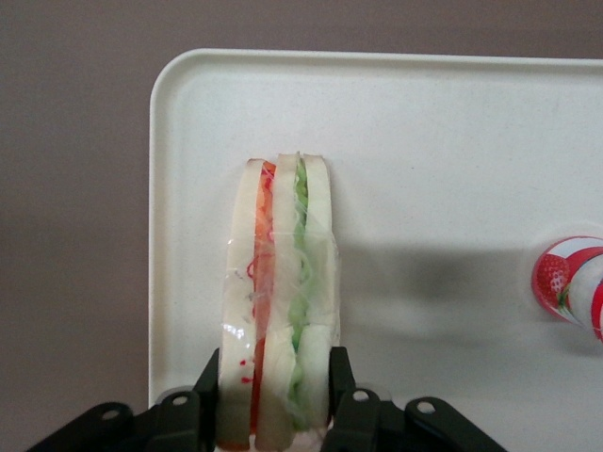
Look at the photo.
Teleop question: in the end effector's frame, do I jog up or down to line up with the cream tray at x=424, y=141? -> up
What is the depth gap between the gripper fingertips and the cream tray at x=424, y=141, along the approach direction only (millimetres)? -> about 62 mm
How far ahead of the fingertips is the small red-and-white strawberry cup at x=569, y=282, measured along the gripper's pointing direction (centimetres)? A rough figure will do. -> about 2 cm
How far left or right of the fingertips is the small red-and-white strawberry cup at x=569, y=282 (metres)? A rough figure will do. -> right: 0.14 m
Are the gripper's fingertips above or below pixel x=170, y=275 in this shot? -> below
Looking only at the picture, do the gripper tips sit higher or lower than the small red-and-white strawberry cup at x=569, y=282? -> lower
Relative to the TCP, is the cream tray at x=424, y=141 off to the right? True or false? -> true
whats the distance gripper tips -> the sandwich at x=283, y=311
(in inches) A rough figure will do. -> about 1 in
